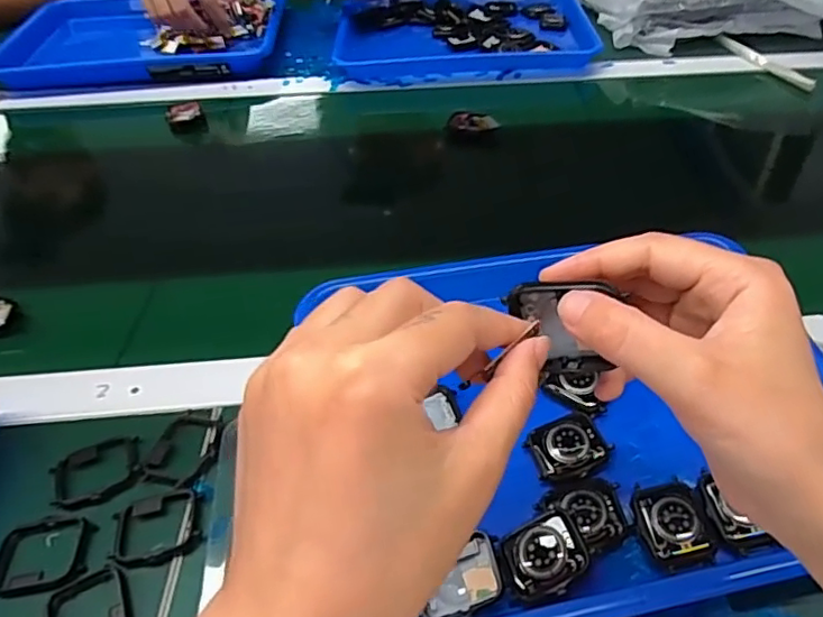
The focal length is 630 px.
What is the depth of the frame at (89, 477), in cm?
37.7
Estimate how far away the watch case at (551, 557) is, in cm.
31.4
